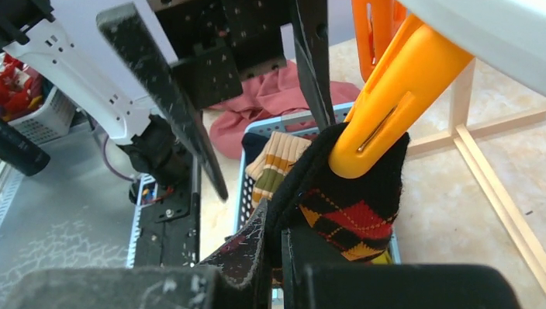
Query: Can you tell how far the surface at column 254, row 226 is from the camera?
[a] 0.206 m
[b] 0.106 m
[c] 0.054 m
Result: [b]
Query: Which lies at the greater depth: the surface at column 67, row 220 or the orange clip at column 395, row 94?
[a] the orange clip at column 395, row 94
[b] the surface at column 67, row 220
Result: [b]
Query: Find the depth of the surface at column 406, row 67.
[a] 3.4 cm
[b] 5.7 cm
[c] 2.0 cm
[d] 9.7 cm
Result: [d]
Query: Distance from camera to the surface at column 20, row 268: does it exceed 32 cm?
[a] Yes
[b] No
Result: [a]
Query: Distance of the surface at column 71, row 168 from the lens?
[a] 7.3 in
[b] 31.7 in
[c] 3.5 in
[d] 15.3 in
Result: [b]
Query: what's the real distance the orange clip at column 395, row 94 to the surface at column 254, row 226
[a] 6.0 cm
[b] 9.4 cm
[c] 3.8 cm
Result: [a]
